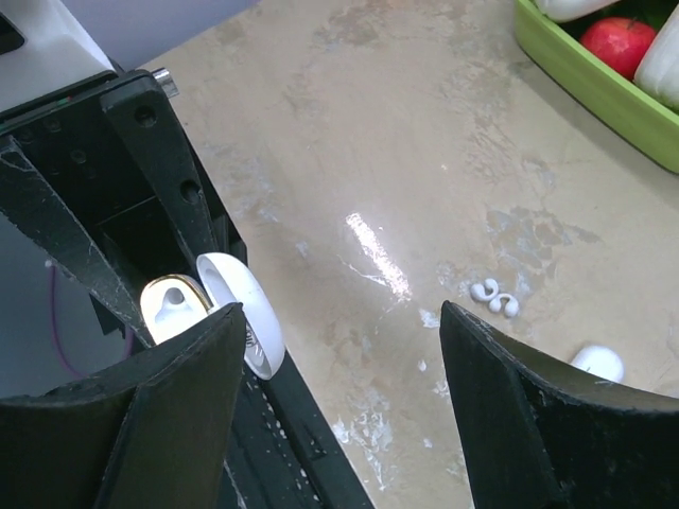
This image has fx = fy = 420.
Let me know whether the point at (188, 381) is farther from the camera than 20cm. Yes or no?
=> no
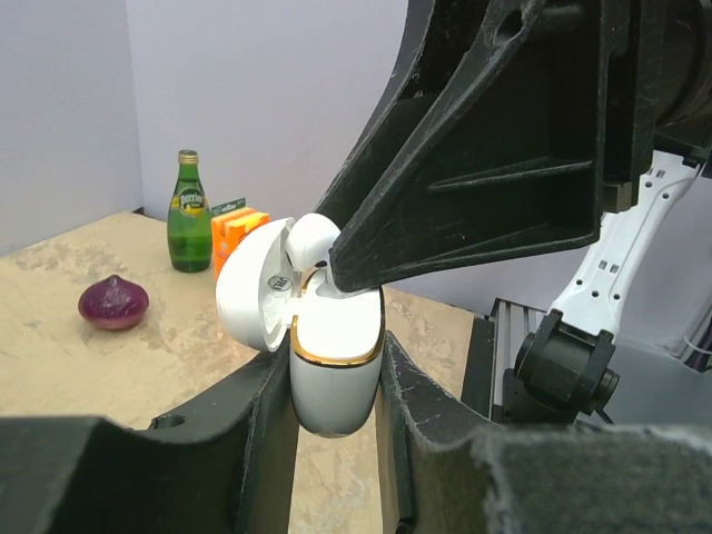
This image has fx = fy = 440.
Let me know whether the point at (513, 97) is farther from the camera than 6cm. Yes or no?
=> yes
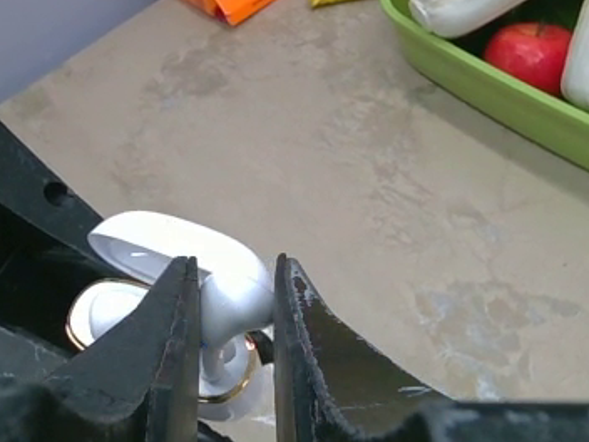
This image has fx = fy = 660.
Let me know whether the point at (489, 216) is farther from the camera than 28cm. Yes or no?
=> yes
